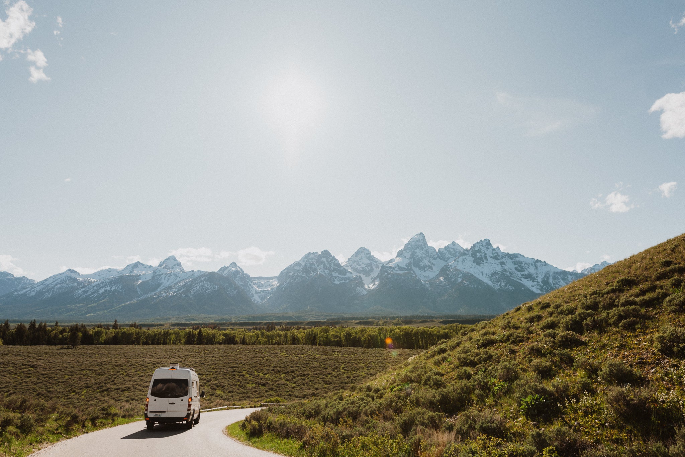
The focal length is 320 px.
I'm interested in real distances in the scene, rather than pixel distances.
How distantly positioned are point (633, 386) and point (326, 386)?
4272 cm

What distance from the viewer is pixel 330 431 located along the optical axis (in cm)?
1319

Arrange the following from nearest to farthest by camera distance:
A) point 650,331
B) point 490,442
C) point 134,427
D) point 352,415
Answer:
point 490,442 → point 650,331 → point 352,415 → point 134,427

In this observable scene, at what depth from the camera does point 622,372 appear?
10.7 m

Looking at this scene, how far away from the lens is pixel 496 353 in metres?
17.6

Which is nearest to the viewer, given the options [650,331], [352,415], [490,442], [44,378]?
[490,442]

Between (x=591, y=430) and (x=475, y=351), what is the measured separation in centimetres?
1003

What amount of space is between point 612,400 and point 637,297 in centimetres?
919

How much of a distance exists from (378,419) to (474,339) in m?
10.6

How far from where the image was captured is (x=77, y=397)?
3853cm

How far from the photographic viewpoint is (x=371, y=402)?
1762cm

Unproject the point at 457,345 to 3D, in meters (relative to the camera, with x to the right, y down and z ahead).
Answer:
(8.39, 8.53, 23.59)

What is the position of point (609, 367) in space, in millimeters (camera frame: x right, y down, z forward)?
(9046, 4701, 10969)

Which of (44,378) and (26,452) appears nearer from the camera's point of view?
(26,452)

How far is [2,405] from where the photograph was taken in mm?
19281

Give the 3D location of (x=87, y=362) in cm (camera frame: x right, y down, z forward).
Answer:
(-4785, 2526, 6084)

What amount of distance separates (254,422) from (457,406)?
35.1 ft

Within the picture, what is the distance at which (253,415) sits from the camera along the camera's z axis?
19109 millimetres

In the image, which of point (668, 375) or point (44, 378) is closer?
point (668, 375)

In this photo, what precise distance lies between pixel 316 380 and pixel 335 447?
42.9 m

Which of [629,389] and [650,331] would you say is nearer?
[629,389]

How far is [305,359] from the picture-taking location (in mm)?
71250

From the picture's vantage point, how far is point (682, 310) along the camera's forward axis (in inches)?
521
